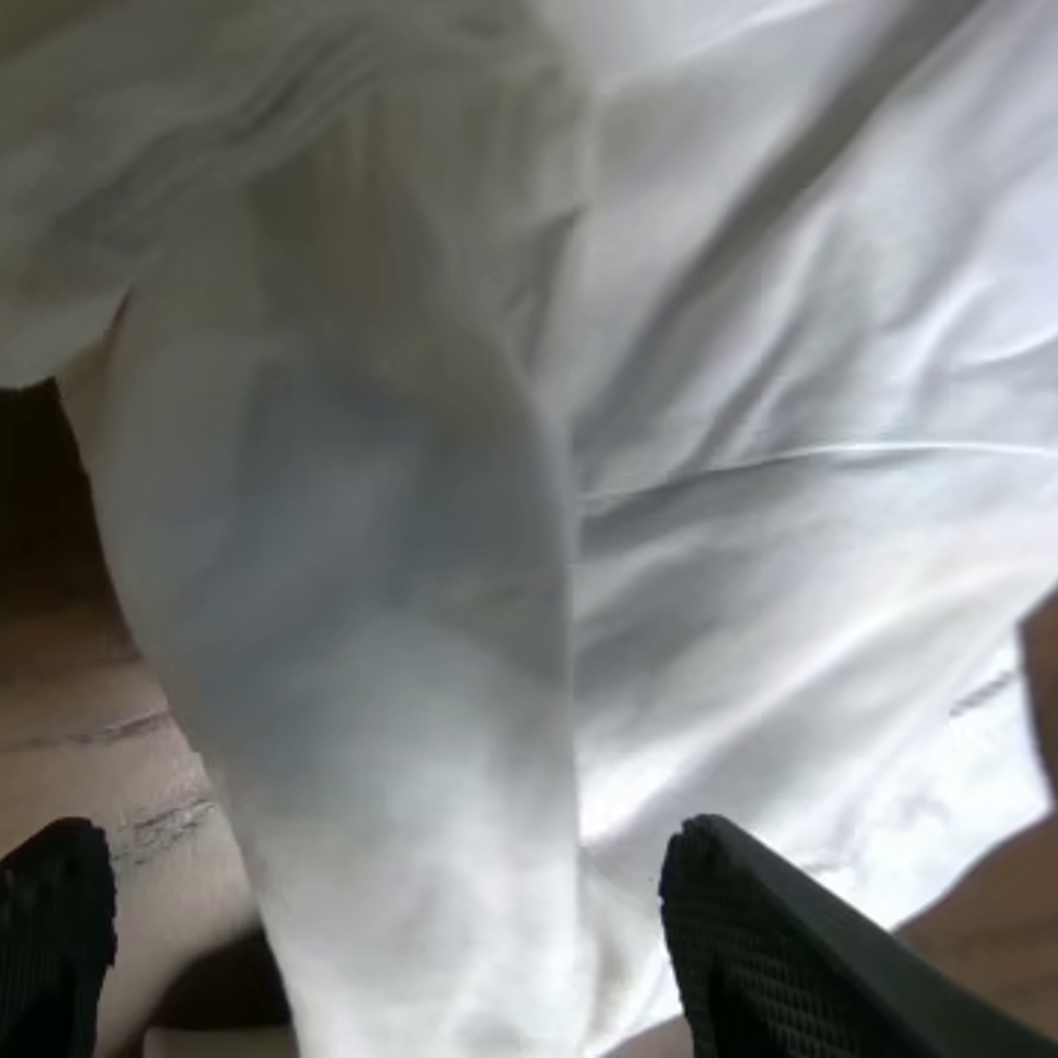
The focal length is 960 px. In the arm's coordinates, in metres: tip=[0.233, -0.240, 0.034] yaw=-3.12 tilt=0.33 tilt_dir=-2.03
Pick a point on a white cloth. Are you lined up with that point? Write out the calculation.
White cloth: pixel (642, 380)
Spot straight below the gripper: (358, 783)
Gap right in the image ≈ 0.041 m
Gap up in the image ≈ 0.048 m
Image right, in the arm's axes = (cos(yaw), sin(yaw)) = (cos(-3.12), sin(-3.12)) = (-1.000, -0.022)
Image up, in the arm's axes = (-sin(yaw), cos(yaw)) = (0.022, -1.000)
Move = gap right · image right + gap up · image up = 0.041 · (-1.000, -0.022) + 0.048 · (0.022, -1.000) = (-0.040, -0.049) m
Target = tip + move = (0.233, -0.240) + (-0.040, -0.049) = (0.193, -0.289) m
Distance to move = √((-0.040)² + (-0.049)²) = 0.063 m
Lined up (within 0.02 m)? 0.063 ≥ 0.02, so no
